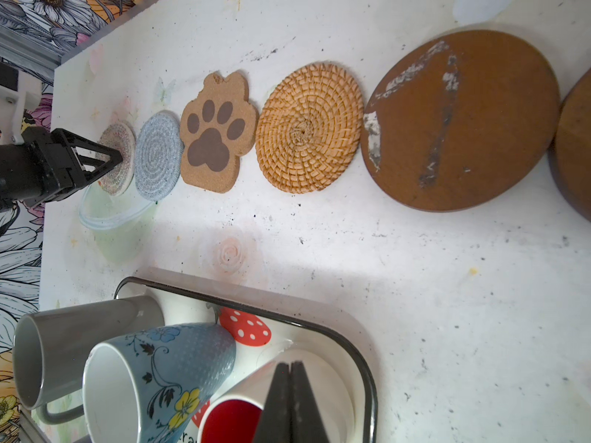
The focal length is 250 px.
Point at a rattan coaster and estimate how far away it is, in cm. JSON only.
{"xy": [309, 123], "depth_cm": 22.0}
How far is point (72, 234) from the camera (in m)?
0.459
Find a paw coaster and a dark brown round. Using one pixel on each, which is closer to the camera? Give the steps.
Paw coaster: at (218, 120), depth: about 27.3 cm
Dark brown round: at (462, 109), depth: about 15.8 cm
Comparison: 15.8 < 27.3
Closer to the camera: dark brown round
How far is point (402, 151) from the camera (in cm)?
17.5
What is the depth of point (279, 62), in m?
0.244
